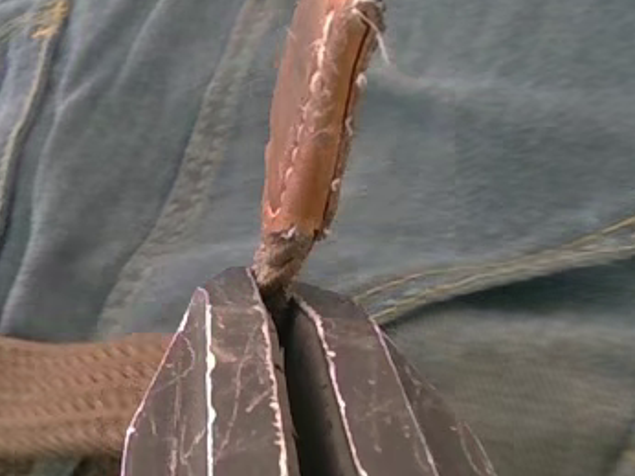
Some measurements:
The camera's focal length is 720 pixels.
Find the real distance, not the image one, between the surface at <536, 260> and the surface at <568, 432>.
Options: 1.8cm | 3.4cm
3.4cm
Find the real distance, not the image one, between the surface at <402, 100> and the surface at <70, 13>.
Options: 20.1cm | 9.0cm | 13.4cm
13.4cm
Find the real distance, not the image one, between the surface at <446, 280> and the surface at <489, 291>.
0.9cm
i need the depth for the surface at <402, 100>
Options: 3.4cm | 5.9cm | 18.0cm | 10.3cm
18.0cm
